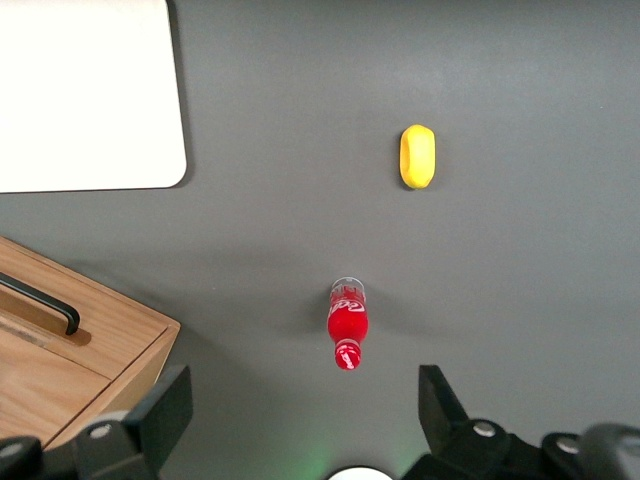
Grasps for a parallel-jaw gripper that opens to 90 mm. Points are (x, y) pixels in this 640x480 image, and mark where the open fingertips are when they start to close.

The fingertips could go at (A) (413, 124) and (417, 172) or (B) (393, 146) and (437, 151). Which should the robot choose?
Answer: B

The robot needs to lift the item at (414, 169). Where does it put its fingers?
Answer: [[393, 157], [437, 155]]

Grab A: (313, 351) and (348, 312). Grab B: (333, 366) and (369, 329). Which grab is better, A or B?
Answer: B

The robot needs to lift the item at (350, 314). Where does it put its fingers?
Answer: [[325, 339], [369, 338]]

